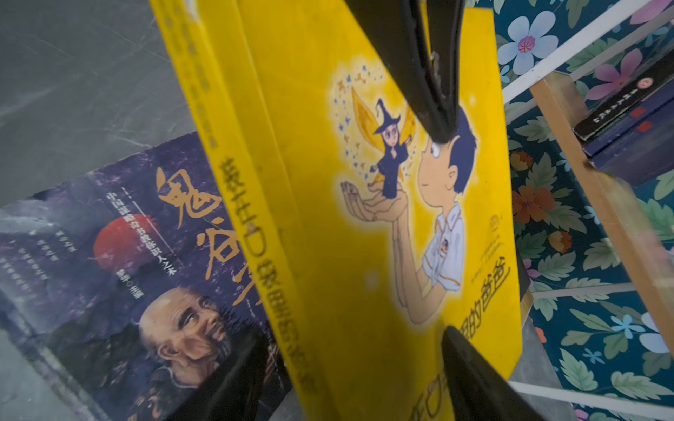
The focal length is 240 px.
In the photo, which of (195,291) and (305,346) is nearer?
(305,346)

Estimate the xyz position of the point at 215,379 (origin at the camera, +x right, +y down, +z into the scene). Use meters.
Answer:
(-0.038, 0.046, 0.066)

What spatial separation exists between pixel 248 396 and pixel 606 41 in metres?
0.574

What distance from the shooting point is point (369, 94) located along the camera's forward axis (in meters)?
0.075

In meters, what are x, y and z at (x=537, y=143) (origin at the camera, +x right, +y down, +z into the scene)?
(0.341, -0.102, 0.438)

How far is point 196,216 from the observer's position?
0.615 feet

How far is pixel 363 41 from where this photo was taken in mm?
72

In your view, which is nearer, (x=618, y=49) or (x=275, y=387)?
(x=275, y=387)

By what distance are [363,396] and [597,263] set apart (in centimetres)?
54.7

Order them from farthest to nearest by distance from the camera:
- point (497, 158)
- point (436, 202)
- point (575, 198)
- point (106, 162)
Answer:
point (575, 198) > point (106, 162) > point (497, 158) > point (436, 202)

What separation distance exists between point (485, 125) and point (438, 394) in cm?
12.4

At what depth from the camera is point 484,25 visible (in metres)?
0.120

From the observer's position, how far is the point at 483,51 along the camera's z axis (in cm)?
12.1

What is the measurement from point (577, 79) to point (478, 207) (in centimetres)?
43.6

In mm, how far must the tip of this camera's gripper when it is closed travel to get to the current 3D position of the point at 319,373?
31

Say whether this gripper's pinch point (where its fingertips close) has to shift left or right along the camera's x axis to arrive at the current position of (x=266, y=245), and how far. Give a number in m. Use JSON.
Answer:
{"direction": "left", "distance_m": 0.019}

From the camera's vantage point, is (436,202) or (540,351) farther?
(540,351)

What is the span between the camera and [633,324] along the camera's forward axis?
401 mm

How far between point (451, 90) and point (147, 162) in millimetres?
208

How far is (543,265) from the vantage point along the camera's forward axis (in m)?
0.473

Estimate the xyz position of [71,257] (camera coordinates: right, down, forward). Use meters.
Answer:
(-0.175, 0.032, 0.147)

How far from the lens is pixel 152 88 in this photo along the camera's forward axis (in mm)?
219

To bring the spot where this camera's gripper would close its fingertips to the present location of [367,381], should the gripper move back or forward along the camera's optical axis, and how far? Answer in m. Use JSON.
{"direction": "back", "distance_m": 0.019}

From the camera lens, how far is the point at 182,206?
184mm

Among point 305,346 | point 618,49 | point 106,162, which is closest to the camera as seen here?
point 305,346

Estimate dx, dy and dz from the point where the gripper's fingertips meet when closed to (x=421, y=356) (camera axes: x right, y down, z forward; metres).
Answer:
(0.028, 0.007, 0.000)
